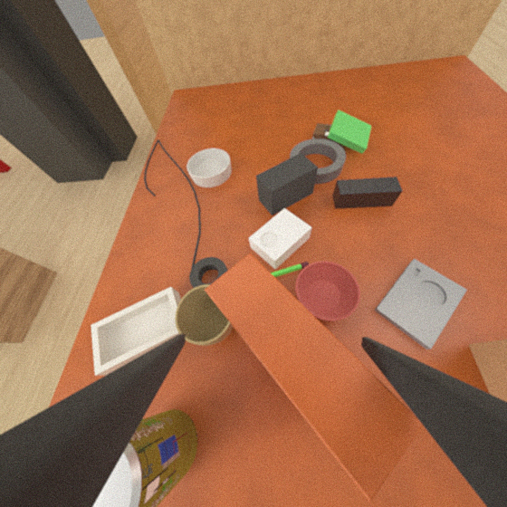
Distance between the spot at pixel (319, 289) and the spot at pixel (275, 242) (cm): 10
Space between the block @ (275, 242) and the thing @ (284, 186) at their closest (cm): 2
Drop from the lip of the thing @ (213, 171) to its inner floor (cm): 2
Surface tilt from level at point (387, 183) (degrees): 0
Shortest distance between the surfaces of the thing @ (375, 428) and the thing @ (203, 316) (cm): 1
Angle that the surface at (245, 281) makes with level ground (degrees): 0
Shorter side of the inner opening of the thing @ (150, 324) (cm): 5
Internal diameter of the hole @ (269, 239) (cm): 3
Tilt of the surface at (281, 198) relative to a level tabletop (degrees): 90
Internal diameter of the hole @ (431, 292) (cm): 4
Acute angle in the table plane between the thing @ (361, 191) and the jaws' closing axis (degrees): 1
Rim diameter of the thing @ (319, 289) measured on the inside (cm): 8
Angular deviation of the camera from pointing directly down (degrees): 30
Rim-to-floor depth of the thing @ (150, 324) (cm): 2
